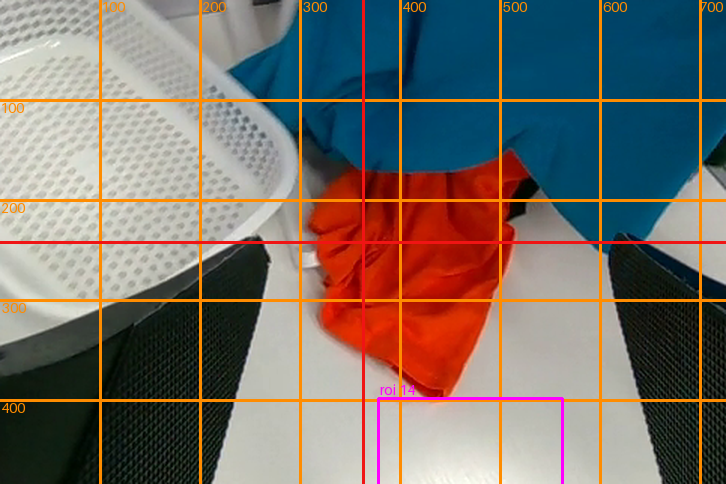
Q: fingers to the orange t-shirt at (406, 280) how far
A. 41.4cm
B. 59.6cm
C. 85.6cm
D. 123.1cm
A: A
